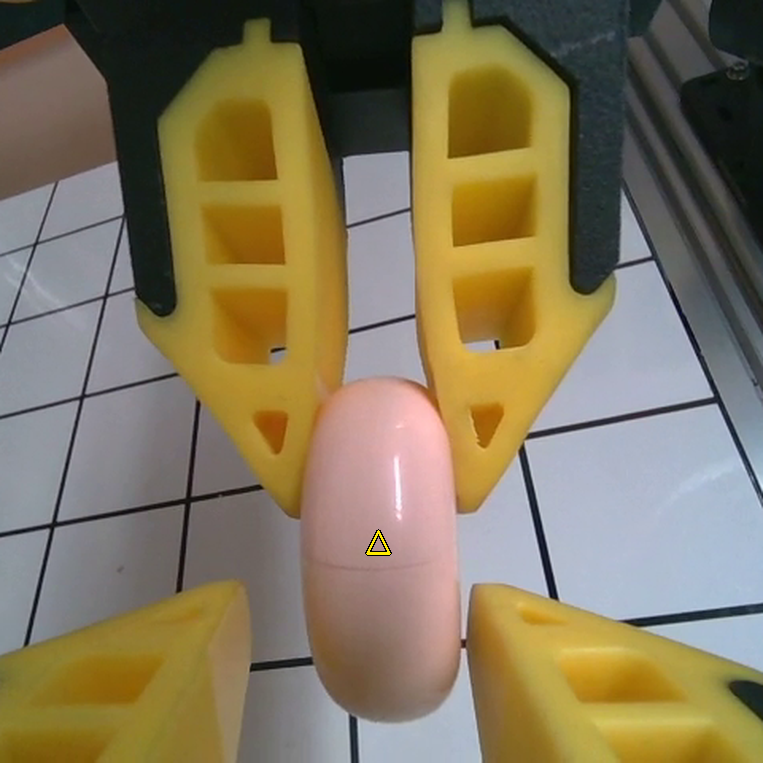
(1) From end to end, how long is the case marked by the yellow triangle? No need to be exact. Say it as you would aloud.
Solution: five centimetres
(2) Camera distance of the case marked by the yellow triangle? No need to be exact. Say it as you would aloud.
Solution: eight centimetres
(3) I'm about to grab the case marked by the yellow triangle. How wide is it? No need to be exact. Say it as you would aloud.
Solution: two centimetres
